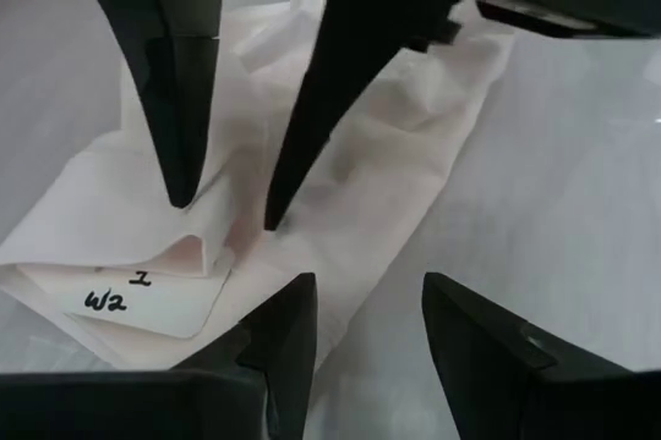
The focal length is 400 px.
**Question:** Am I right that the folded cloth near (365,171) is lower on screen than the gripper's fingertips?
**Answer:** No.

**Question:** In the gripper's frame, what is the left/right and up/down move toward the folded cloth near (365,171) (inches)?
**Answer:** right by 0.1 and up by 0.9

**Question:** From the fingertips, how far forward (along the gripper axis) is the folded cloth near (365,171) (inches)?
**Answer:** 2.1

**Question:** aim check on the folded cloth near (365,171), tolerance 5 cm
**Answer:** Yes.

